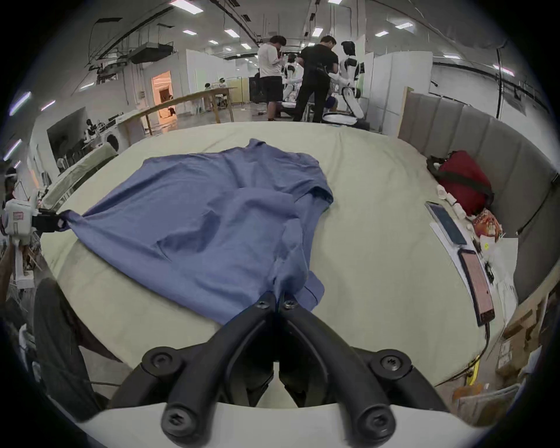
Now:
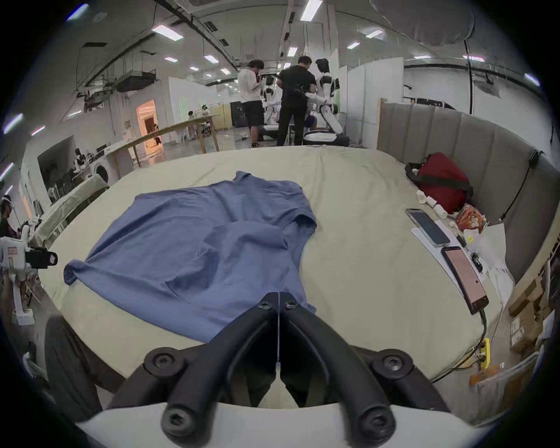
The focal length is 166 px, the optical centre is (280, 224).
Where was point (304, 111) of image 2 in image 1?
[325, 91]
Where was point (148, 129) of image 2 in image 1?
[163, 100]
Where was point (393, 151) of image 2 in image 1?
[415, 143]
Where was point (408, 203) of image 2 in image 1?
[428, 196]
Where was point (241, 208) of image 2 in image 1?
[251, 175]
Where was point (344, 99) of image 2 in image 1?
[367, 84]
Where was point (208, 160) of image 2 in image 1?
[222, 129]
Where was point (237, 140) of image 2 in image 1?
[253, 115]
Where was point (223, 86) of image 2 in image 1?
[243, 60]
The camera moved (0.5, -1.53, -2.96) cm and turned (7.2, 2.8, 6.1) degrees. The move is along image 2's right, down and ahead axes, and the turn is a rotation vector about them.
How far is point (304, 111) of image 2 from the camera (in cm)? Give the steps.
Match in image 1: (325, 91)
Lens distortion: too large to triangulate
Estimated depth ~ 205.6 cm
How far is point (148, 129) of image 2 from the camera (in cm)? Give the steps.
Match in image 1: (163, 100)
Lens distortion: too large to triangulate
Estimated depth ~ 501.7 cm
